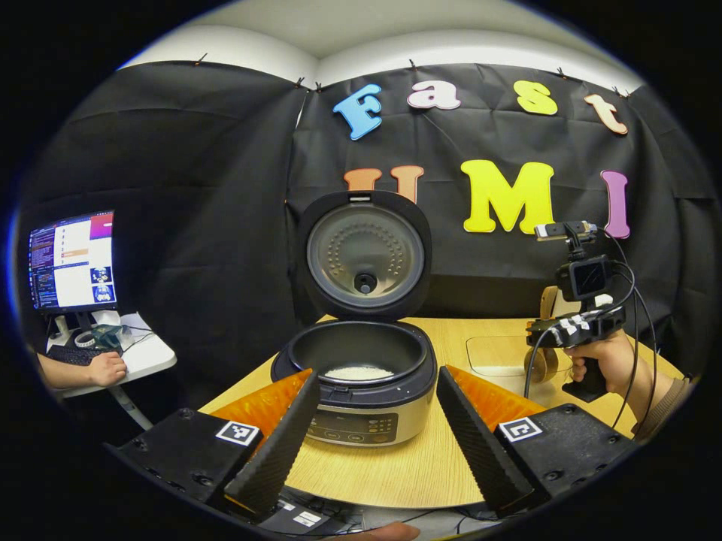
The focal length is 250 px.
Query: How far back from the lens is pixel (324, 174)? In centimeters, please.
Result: Looks like 91.5 cm.
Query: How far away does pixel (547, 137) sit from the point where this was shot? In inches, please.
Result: I'd estimate 19.9 in.
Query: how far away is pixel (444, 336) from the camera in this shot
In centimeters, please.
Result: Around 63.6 cm.
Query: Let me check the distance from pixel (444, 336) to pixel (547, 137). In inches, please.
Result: approx 34.0 in
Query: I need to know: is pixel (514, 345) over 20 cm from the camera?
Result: Yes
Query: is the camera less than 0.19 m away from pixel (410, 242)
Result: No
